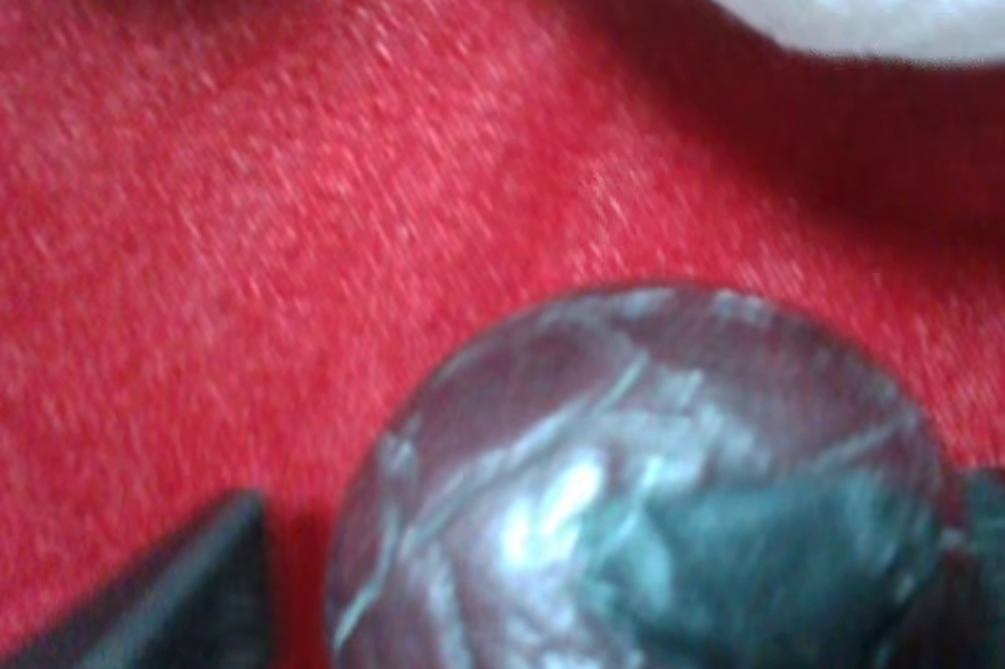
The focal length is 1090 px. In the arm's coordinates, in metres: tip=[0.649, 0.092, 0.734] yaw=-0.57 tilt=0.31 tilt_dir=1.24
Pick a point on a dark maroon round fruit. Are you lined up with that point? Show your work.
Dark maroon round fruit: at (657, 498)
Spot straight below the gripper: (617, 558)
Error right in the image ~ 0.004 m
Error up in the image ~ 0.016 m
Image right, in the arm's axes = (cos(yaw), sin(yaw)) = (cos(-0.57), sin(-0.57)) = (0.842, -0.540)
Image up, in the arm's axes = (-sin(yaw), cos(yaw)) = (0.540, 0.842)
Move = error right * image right + error up * image up = 0.004 * (0.842, -0.540) + 0.016 * (0.540, 0.842) = (0.012, 0.011) m
New position = tip + move = (0.649, 0.092) + (0.012, 0.011) = (0.661, 0.103) m
Distance to move = sqrt(0.012**2 + 0.011**2) = 0.016 m
Lined up (within 0.02 m)? 0.016 < 0.02, so yes
